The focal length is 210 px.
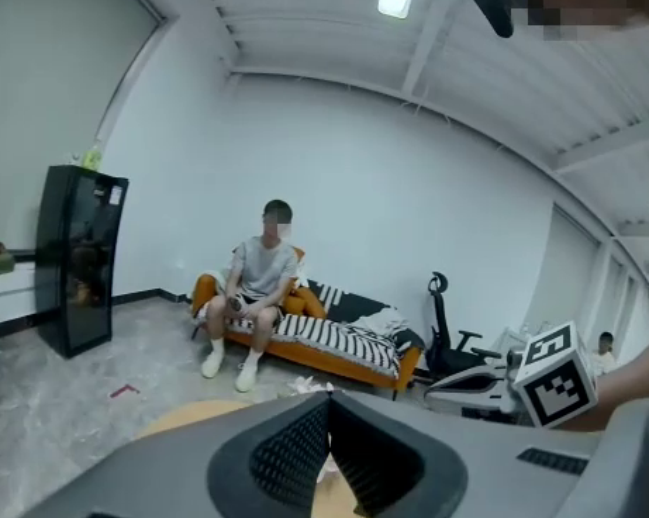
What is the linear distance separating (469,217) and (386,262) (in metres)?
0.99

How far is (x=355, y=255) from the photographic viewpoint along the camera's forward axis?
6.550 ft

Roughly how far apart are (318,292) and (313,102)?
196.4cm

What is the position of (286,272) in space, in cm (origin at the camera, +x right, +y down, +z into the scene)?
(-25.9, 8.9, 144.0)

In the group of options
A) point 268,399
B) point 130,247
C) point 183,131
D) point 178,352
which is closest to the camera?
point 268,399

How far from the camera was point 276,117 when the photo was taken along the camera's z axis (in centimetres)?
204.7

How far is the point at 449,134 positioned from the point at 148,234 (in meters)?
3.15

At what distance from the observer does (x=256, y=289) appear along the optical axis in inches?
57.22

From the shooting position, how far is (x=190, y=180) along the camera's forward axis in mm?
2064

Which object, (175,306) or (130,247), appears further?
(175,306)

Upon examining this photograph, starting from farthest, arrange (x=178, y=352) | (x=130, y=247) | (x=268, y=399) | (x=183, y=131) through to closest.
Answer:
(x=183, y=131) > (x=130, y=247) > (x=178, y=352) > (x=268, y=399)

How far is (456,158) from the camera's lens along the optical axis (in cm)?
193.5

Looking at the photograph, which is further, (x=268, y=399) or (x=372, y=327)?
(x=372, y=327)

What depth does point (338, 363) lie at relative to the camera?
4.310 feet

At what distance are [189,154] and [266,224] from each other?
1445 millimetres

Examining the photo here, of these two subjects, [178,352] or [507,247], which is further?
[507,247]

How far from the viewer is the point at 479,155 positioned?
6.291ft

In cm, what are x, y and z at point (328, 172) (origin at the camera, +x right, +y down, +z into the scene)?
(4.0, -83.5, 201.6)

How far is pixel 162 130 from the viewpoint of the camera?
1.51 m

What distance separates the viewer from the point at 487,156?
1911mm

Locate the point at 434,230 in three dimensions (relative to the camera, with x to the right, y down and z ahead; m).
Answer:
(1.057, -0.298, 1.947)

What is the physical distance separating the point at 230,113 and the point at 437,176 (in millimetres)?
2276

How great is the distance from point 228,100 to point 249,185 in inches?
44.26
